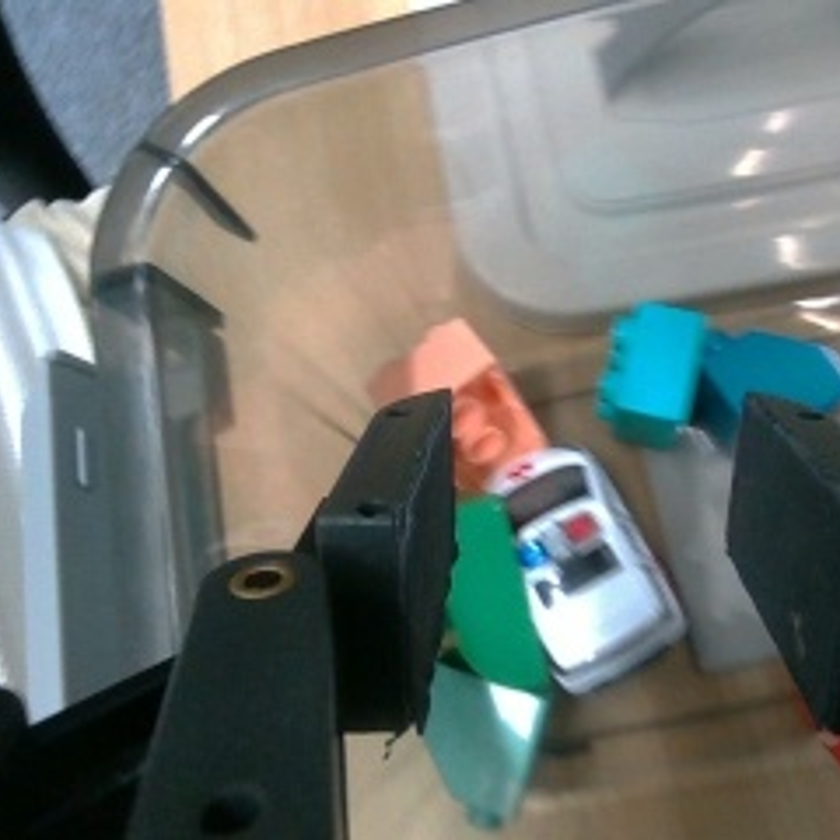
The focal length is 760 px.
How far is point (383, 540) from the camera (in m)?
0.07
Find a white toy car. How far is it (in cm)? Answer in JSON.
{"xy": [607, 610], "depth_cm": 18.0}
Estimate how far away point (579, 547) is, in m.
0.18
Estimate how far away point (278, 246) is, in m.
0.15
